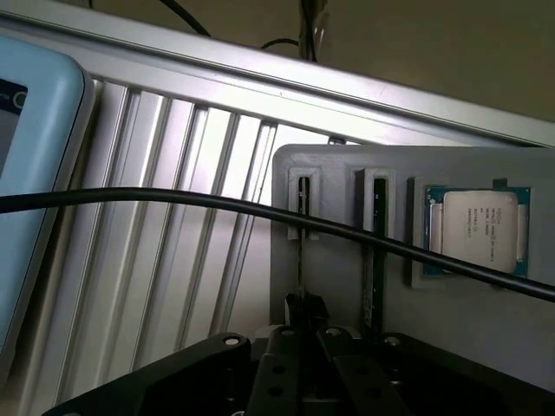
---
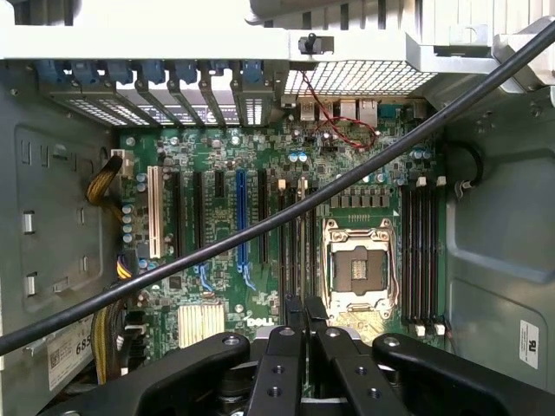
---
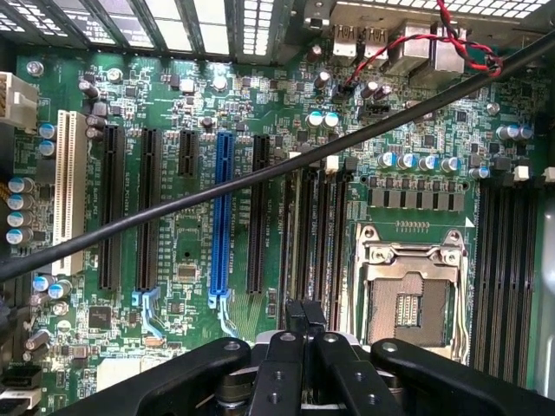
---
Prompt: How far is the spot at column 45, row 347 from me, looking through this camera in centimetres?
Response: 18.8 cm

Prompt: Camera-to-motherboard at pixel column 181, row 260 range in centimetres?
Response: 19.8 cm

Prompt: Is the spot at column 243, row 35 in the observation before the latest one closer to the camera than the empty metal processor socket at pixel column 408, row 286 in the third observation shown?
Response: yes

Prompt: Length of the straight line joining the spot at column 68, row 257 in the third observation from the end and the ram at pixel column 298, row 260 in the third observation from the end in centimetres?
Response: 13.6 cm

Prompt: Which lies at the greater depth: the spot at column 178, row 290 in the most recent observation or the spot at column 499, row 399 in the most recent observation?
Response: the spot at column 178, row 290 in the most recent observation

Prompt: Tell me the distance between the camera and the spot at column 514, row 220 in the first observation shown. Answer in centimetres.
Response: 17.2 cm

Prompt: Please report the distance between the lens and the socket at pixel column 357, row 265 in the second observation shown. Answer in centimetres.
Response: 34.2 cm

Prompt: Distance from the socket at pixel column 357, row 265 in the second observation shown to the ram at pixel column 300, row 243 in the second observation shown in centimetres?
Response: 6.2 cm

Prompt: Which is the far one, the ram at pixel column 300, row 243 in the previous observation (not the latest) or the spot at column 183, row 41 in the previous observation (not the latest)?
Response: the ram at pixel column 300, row 243 in the previous observation (not the latest)

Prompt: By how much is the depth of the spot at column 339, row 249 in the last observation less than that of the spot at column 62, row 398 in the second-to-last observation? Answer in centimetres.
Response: 4.2 cm

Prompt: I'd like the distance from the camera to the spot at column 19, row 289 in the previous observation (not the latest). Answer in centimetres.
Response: 19.7 cm

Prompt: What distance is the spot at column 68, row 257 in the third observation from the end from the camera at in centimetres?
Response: 19.9 cm

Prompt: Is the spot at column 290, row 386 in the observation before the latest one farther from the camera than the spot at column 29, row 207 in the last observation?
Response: no

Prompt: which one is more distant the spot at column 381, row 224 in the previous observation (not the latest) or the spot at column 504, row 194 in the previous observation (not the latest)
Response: the spot at column 381, row 224 in the previous observation (not the latest)

